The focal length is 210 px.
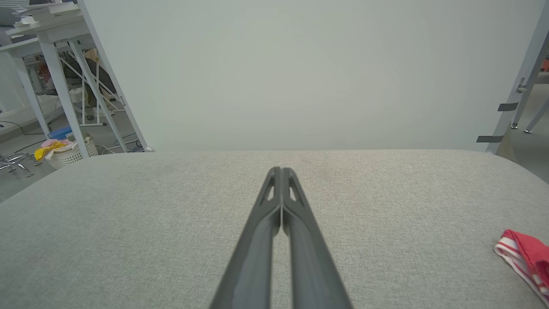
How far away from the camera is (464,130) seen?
0.57 meters

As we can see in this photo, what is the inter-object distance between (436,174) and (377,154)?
11.1cm

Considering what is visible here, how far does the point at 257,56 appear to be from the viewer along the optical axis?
587 millimetres

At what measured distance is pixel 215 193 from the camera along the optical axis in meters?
0.35

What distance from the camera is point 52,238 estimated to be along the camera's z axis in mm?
307

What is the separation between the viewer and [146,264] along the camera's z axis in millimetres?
252

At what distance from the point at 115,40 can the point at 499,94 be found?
1.11 metres

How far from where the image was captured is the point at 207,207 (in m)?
0.32

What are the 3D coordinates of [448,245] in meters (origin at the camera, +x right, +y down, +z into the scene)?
(0.199, 0.105, 0.233)

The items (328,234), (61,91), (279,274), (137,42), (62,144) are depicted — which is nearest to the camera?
(279,274)

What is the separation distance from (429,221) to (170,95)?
77.1 cm

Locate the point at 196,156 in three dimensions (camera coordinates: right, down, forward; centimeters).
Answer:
(-18.3, 0.6, 49.8)

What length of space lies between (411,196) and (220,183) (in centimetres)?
30.5

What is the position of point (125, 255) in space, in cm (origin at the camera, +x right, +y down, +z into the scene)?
(-19.1, 13.2, 26.6)

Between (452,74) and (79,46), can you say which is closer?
(452,74)

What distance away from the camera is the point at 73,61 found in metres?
1.97

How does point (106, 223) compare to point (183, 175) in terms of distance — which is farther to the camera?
point (183, 175)

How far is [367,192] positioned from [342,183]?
0.04 metres

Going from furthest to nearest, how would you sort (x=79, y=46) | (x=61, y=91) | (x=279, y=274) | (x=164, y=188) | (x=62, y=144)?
(x=62, y=144), (x=79, y=46), (x=61, y=91), (x=164, y=188), (x=279, y=274)

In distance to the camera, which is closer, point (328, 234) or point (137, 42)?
point (328, 234)

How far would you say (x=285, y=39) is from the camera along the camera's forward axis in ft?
1.80

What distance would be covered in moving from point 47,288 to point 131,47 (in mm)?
679

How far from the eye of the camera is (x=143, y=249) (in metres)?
0.27
